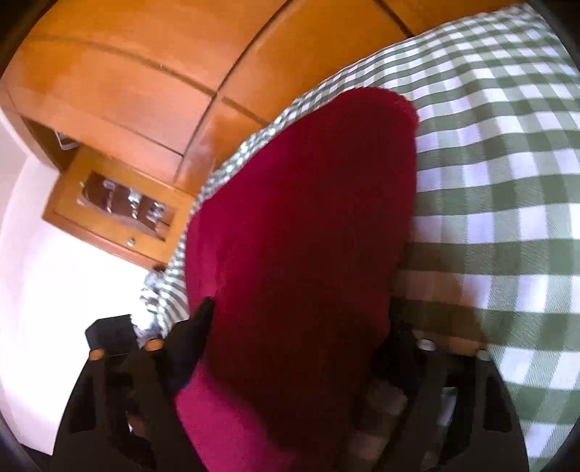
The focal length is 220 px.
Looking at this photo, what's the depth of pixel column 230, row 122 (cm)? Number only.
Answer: 52.9
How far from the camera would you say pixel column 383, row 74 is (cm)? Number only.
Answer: 16.0
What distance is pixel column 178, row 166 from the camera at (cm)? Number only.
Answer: 81.7
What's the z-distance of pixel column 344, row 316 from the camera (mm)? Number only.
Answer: 81
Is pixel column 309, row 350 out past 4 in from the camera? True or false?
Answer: False
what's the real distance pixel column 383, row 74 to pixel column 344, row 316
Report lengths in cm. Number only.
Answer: 22.3
